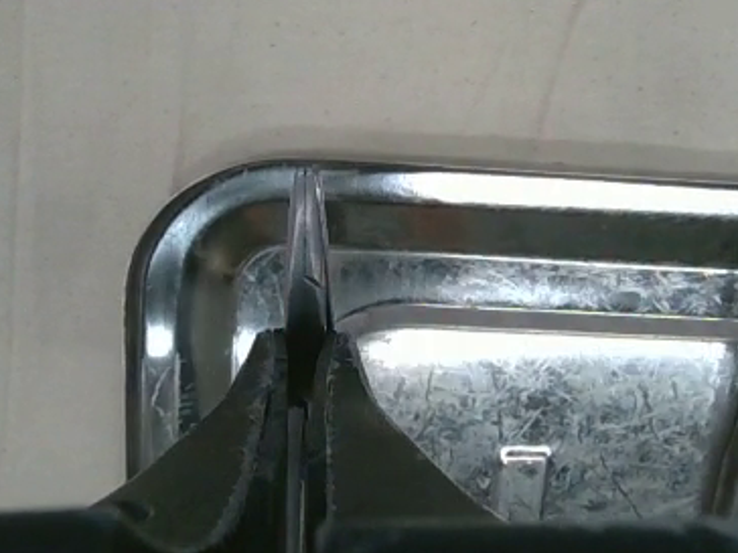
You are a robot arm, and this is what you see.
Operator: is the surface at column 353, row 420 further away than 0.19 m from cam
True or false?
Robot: False.
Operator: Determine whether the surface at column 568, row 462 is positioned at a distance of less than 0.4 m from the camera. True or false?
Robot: True.
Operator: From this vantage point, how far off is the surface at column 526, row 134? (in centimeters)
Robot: 17.1 cm.
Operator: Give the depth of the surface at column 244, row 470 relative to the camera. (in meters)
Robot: 0.085 m.
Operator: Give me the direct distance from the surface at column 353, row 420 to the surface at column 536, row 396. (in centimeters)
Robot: 9.9 cm.
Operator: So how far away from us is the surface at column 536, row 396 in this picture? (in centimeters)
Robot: 19.0 cm.
